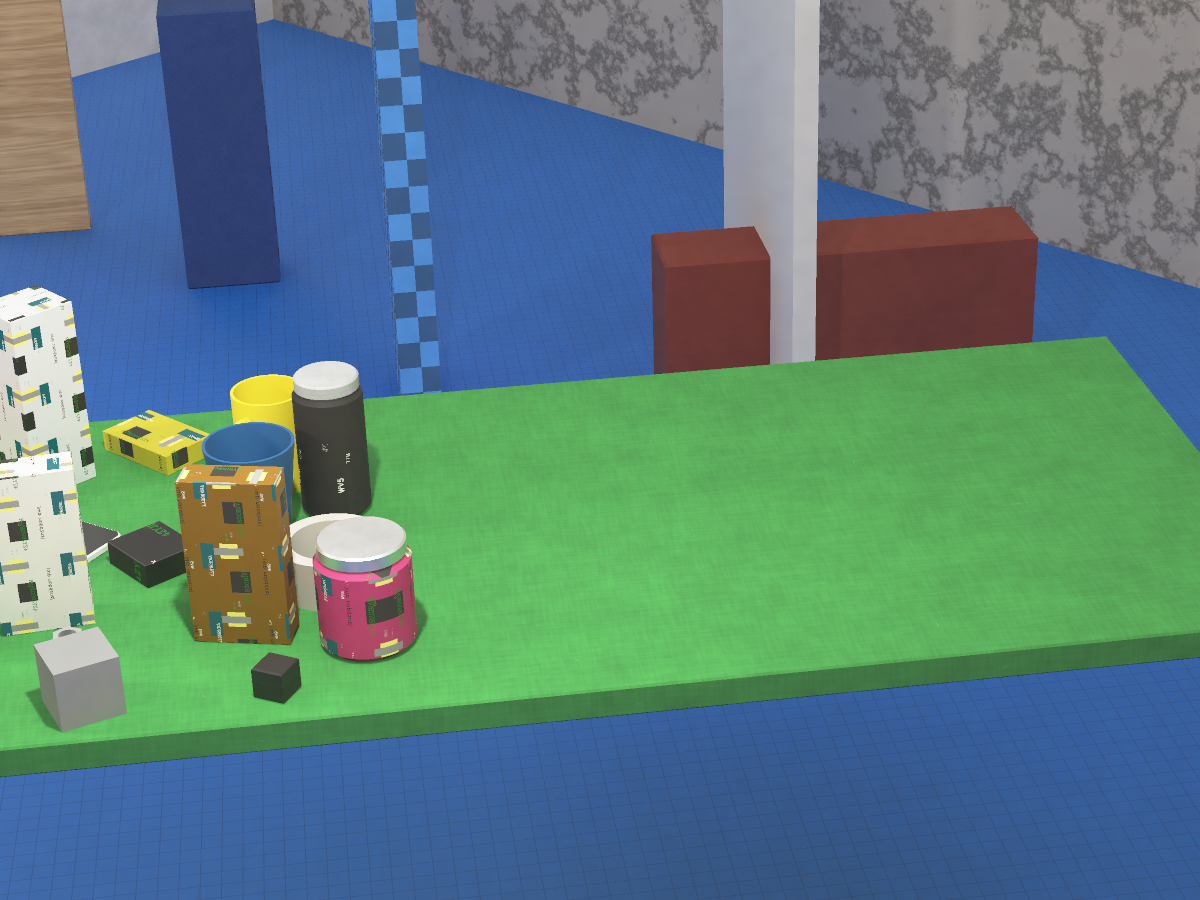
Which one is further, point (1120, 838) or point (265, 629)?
point (1120, 838)

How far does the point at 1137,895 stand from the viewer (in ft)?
9.094

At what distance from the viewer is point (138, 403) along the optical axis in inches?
159.55

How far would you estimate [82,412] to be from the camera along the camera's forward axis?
7.909 feet

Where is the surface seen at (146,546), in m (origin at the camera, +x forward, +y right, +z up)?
(2.260, -0.434, -0.092)

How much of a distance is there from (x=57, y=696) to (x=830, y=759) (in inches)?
51.00

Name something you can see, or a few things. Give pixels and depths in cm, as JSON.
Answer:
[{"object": "box", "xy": [42, 547], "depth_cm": 213.6}]

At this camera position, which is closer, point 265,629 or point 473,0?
point 265,629

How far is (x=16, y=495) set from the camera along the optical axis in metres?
2.108

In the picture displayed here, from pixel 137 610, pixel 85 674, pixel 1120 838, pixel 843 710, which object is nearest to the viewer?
pixel 85 674

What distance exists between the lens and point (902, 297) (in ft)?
12.394

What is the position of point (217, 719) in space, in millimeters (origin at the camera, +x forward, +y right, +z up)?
(2034, -330, -232)

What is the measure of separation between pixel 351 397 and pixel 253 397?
164mm

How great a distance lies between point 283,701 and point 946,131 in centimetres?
290.1

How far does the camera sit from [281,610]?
2123mm

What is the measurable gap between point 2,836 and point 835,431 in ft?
3.943

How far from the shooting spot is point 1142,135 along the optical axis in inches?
170.56

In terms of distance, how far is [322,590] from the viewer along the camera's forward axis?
2089 millimetres
